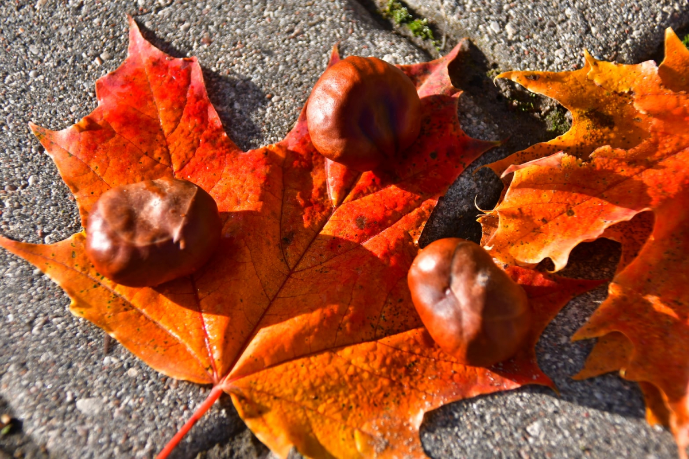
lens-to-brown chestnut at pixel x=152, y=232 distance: 0.153 meters.
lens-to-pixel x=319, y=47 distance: 0.196 meters.
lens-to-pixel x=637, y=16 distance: 0.195 meters.
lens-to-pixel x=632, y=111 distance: 0.162 meters.
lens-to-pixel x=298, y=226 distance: 0.167 meters.
